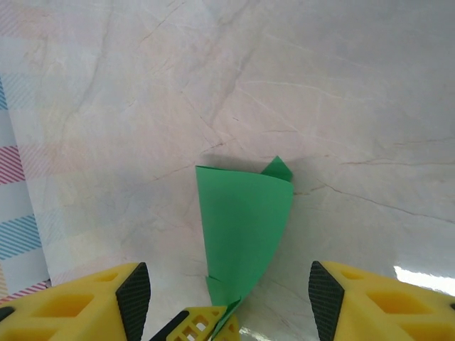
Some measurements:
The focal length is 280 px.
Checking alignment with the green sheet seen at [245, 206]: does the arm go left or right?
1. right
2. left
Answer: 1. right
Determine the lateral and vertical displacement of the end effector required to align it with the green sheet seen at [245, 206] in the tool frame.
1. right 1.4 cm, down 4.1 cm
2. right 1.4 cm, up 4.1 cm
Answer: 1. right 1.4 cm, down 4.1 cm
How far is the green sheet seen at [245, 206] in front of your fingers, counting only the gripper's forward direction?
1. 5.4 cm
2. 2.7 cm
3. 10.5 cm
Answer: 3. 10.5 cm
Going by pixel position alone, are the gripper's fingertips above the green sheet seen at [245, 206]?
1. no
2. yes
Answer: 1. no
